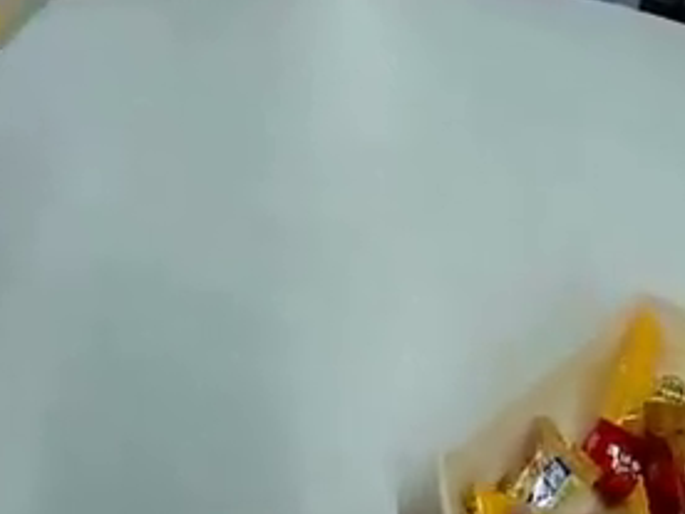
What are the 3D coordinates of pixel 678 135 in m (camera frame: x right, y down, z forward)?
(0.257, -0.102, 0.340)

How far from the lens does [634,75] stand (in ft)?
1.324

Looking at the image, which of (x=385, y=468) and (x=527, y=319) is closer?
(x=385, y=468)

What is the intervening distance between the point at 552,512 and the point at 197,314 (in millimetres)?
155

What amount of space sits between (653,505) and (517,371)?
79mm

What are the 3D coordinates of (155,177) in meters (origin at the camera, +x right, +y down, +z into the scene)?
(-0.102, -0.044, 0.270)

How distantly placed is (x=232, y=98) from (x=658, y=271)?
27.5 cm

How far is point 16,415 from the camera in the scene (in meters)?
0.175

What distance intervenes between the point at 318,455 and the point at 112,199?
0.570 ft

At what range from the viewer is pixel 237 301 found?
0.710 feet

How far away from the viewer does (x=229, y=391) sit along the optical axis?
189mm

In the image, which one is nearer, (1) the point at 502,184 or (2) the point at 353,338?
(2) the point at 353,338

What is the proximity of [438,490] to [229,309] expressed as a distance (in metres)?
0.110

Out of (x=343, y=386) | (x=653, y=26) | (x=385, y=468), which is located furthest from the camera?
(x=653, y=26)

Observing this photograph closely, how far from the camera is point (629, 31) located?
0.491 m

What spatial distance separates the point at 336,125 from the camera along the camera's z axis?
12.02 inches

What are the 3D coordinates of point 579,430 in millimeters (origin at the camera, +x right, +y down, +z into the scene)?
(82, 60, 162)

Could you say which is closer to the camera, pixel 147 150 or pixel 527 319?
pixel 527 319

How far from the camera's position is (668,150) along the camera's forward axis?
1.059 feet

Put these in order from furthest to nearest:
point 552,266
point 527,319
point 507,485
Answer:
point 552,266
point 527,319
point 507,485

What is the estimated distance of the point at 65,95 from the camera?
0.335 m

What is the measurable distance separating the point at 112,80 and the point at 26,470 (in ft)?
0.932

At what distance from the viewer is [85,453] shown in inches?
6.61
